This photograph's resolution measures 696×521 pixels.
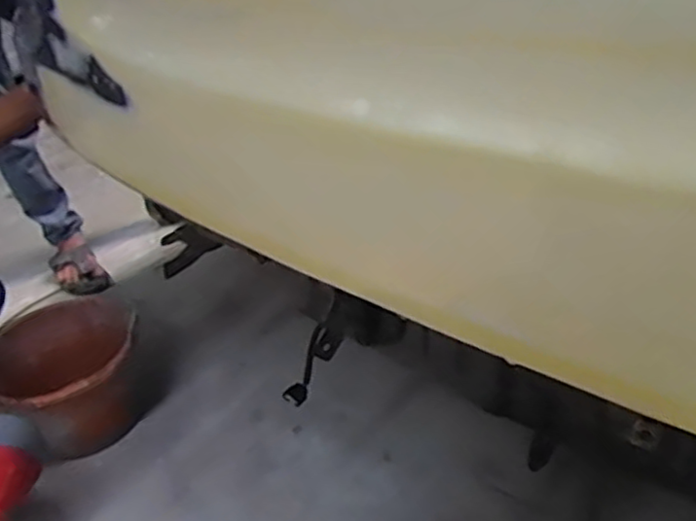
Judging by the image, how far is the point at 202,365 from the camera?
4.908 feet

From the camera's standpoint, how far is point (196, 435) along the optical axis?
4.363 feet

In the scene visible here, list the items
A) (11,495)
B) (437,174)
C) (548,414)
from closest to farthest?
1. (437,174)
2. (548,414)
3. (11,495)

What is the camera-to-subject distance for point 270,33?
0.441 m

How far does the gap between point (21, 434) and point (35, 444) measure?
0.092 ft

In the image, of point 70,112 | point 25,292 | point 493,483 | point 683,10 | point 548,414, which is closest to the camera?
point 683,10

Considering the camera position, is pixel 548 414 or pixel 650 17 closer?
pixel 650 17

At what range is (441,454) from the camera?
119.1 cm

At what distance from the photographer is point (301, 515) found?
3.748 feet

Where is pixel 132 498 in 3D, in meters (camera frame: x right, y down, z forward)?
(-0.370, 0.412, 1.211)

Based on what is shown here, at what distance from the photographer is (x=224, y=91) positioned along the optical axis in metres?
0.495

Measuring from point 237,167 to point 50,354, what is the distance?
1.013m

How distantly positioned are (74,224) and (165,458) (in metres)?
0.965

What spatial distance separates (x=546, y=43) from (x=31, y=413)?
3.873ft

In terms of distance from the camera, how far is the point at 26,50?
88.8cm

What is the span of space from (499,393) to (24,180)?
61.07 inches

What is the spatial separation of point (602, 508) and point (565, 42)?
887 mm

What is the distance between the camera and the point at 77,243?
2125 mm

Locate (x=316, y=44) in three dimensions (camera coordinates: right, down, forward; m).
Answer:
(-0.019, -0.132, 0.419)

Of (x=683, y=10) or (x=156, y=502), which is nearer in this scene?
(x=683, y=10)

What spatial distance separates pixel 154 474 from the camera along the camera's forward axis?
1.253 m

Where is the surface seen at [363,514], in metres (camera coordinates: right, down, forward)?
(0.026, 0.415, 1.119)

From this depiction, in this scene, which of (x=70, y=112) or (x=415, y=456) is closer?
(x=70, y=112)
